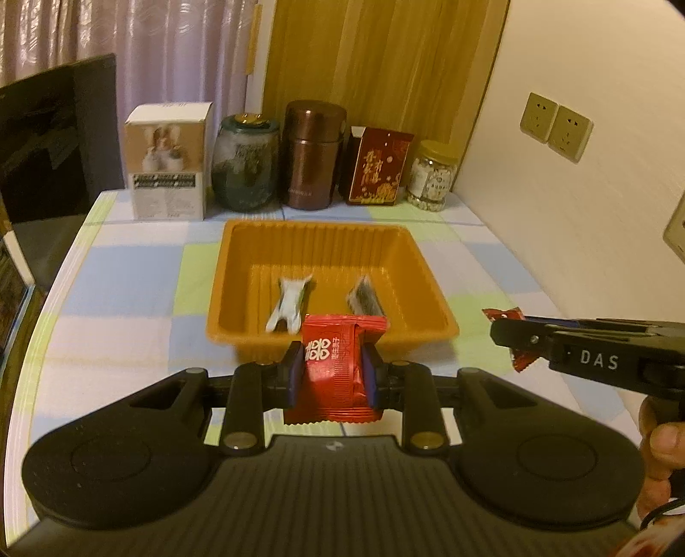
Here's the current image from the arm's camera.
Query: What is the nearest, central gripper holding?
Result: It is holding a shiny red packet between its jaws.
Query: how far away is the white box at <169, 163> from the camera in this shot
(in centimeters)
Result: Approx. 43.7 cm.
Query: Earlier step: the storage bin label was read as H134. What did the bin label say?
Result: H134
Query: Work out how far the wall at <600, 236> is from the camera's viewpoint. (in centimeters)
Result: Approx. 41.6 cm.
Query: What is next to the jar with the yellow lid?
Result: A dark red box with gold print
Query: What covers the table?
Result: The table has a pastel checked cloth in white, blue and green.
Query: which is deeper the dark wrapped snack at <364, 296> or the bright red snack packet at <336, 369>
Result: The dark wrapped snack.
